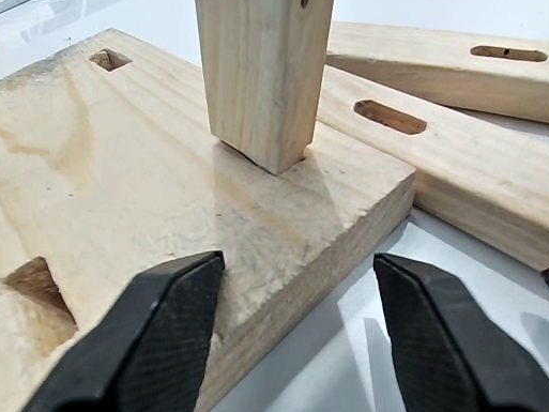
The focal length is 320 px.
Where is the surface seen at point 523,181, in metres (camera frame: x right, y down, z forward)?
(0.081, -0.008, 0.103)

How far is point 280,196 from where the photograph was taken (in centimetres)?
10.6

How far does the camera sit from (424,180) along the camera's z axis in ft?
0.384

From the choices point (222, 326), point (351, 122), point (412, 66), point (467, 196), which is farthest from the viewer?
point (412, 66)

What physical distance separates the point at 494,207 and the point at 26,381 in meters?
0.140

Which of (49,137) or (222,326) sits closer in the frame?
(222,326)

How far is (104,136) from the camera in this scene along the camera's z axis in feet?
0.498

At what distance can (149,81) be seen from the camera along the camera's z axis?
18.2 centimetres

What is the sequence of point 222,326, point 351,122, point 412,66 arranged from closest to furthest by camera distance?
point 222,326 < point 351,122 < point 412,66

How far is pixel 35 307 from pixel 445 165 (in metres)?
0.140

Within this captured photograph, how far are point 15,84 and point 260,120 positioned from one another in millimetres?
173

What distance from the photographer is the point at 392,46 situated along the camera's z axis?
0.177 m

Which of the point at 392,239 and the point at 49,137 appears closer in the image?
the point at 392,239

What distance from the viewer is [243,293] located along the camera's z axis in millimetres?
84

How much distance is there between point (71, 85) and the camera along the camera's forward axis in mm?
191

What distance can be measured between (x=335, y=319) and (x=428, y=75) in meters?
0.130

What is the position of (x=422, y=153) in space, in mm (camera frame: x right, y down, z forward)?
(55, -19, 121)

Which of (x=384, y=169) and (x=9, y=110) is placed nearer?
(x=384, y=169)

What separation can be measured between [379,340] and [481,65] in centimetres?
13.6

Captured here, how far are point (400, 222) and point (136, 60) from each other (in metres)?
0.174

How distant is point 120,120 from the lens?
15.9cm

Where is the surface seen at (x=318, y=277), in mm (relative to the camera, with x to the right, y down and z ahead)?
(13, 22, 96)

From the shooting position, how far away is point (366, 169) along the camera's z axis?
0.115m
